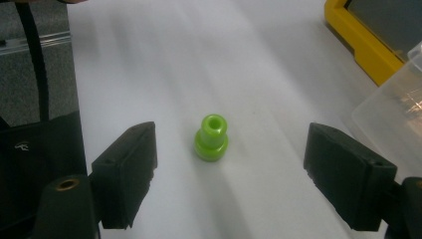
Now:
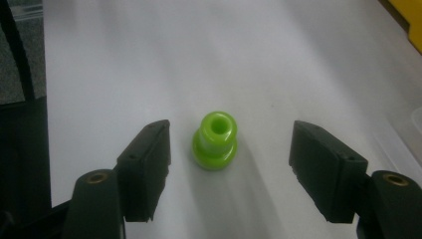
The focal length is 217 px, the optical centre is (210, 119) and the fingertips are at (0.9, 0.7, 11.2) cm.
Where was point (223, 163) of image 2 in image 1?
[219, 154]
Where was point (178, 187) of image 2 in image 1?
[184, 178]
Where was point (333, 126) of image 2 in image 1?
[302, 126]
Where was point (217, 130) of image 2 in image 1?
[213, 126]
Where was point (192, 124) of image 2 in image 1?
[193, 126]
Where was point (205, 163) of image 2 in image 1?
[205, 155]
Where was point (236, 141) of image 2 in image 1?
[227, 137]
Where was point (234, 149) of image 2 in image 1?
[226, 143]
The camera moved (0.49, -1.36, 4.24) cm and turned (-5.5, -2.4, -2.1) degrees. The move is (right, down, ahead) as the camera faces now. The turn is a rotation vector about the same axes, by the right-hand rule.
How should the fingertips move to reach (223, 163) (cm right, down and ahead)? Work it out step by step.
In image 1: (219, 154)
Lens distortion: small
With the camera's turn undone = (219, 154) rotated by (5.5, 2.4, 2.1) degrees = (227, 133)
Disparity in y = 133 - 163 = -30 px
Pixels from centre = 133 - 119 = 14 px
Depth = (focal length * move down - pixels from centre * move ahead) / disparity = (217 * (-1.36) - 14 * 4.24) / (-30) = (-295.12 - 59.36) / (-30) = -354.48 / (-30) = 11.8 cm
Right of the camera = (x - centre x) * depth / focal length = (223 - 210) * 11.8 / 217 = 0.7 cm
Down from the camera = (y - centre y) * depth / focal length = (163 - 119) * 11.8 / 217 = 2.4 cm
Offset = (right, down, depth) - fingertips = (0.7, 2.4, 11.8) - (0.9, 0.7, 11.2) = (-0.2, 1.7, 0.6) cm
Between the fingers? no
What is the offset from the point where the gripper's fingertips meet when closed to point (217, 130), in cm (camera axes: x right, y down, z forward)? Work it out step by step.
In image 1: (213, 126)
Lens distortion: small
With the camera's turn undone = (213, 126) rotated by (5.5, 2.4, 2.1) degrees = (222, 105)
Disparity in y = 105 - 130 = -25 px
Pixels from centre = 105 - 119 = -14 px
Depth = (focal length * move down - pixels from centre * move ahead) / disparity = (217 * (-1.36) - (-14) * 4.24) / (-25) = (-295.12 - (-59.36)) / (-25) = -235.76 / (-25) = 9.4 cm
Right of the camera = (x - centre x) * depth / focal length = (217 - 210) * 9.4 / 217 = 0.3 cm
Down from the camera = (y - centre y) * depth / focal length = (130 - 119) * 9.4 / 217 = 0.5 cm
Offset = (right, down, depth) - fingertips = (0.3, 0.5, 9.4) - (0.9, 0.7, 11.2) = (-0.6, -0.2, -1.8) cm
Between the fingers? yes
